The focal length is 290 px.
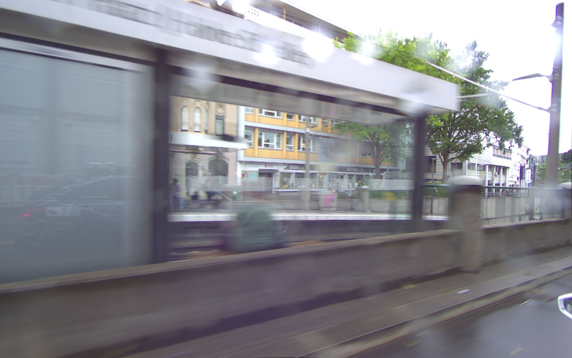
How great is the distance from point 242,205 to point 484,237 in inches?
164

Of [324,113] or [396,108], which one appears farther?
[324,113]

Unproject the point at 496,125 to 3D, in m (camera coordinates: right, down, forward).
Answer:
(25.20, -6.48, 35.49)

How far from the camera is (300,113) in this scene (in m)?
5.32

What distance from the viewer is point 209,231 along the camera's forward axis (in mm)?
11953

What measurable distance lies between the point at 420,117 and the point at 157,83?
3.78m

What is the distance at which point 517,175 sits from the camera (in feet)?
259

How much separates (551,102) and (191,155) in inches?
347

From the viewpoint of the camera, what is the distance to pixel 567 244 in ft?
22.0

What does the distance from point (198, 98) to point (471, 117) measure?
39.1 metres

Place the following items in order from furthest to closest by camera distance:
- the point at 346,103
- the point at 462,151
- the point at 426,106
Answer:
1. the point at 462,151
2. the point at 426,106
3. the point at 346,103

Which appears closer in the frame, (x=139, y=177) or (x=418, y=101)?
(x=139, y=177)

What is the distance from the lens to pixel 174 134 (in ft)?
9.12

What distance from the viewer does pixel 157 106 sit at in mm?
2661

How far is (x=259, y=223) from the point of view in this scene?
3371mm

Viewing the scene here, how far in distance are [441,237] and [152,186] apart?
12.8ft

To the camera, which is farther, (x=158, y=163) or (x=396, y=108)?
(x=396, y=108)

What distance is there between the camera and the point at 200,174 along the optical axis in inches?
115

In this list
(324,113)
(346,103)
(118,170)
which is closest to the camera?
(118,170)

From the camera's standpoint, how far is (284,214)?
42.1 feet

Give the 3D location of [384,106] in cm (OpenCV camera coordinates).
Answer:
(139, -104, 426)

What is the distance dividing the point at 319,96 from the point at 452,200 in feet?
9.06

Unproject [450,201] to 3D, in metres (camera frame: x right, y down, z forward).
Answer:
(2.55, 0.30, 4.61)
